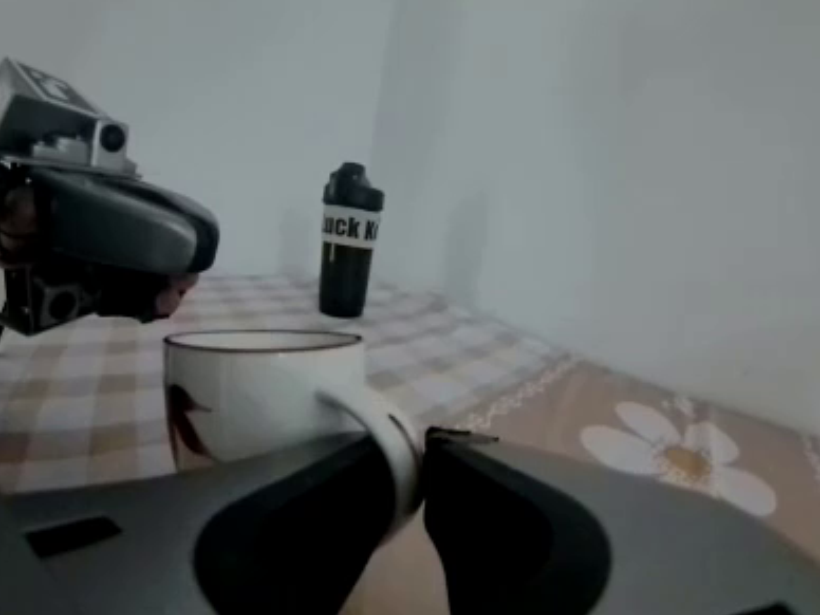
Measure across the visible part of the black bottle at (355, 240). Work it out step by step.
True size ~ 7.3 cm
Edge pixels: (322, 239), (375, 241)
Size in the image = sqrt((375 - 322)**2 + (241 - 239)**2) = 53 px
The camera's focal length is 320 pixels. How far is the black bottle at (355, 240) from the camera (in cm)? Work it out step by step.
Distance from the camera = focal length * true size / size in the image = 320 * 7.3 / 53 = 44.1 cm
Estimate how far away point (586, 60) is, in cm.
39.5
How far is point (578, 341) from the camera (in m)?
0.426
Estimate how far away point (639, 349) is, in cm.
36.4
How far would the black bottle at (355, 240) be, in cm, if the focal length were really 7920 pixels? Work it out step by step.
Distance from the camera = focal length * true size / size in the image = 7920 * 7.3 / 53 = 1090.9 cm
